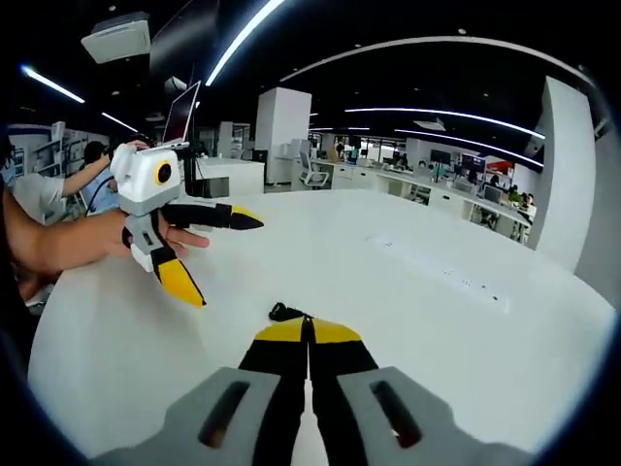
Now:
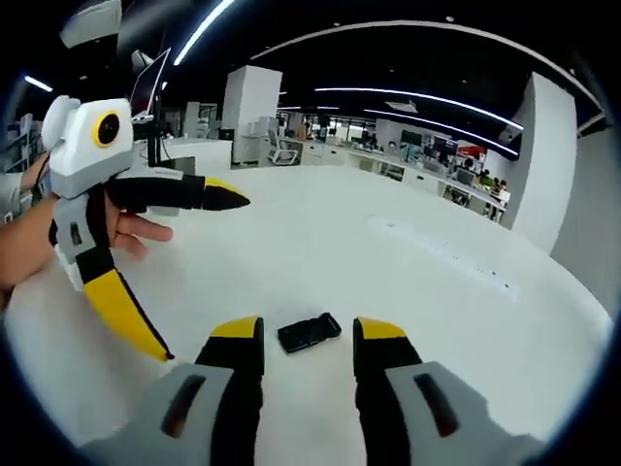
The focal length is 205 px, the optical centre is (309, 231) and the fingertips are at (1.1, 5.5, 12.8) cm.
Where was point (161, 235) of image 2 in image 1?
[200, 243]
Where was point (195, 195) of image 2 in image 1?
[225, 219]
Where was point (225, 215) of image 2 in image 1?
[248, 232]
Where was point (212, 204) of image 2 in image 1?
[237, 225]
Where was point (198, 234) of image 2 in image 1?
[228, 244]
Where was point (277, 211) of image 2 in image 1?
[291, 231]
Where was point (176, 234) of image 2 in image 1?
[211, 243]
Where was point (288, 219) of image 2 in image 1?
[299, 238]
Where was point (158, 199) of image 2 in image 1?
[198, 220]
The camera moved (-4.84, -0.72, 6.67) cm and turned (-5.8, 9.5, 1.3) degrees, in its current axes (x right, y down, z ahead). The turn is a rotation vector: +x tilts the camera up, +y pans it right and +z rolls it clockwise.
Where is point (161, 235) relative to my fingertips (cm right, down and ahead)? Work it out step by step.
Match in image 1: (200, 243)
Lens distortion: too large to triangulate
Estimated depth ≈ 16.6 cm
Right of the camera ≈ -14.8 cm
Down from the camera ≈ 0.4 cm
From the fingertips = (right, down, depth) - fingertips = (-14.8, 0.4, 16.6) - (1.1, 5.5, 12.8) = (-15.9, -5.1, 3.8) cm
Would closing now pinch that exact spot? no
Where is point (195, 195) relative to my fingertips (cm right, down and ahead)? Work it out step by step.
Match in image 1: (225, 219)
Lens distortion: too large to triangulate
Estimated depth ≈ 15.6 cm
Right of the camera ≈ -9.9 cm
Down from the camera ≈ -3.1 cm
From the fingertips = (right, down, depth) - fingertips = (-9.9, -3.1, 15.6) - (1.1, 5.5, 12.8) = (-11.0, -8.6, 2.8) cm
Would closing now pinch that exact spot? no
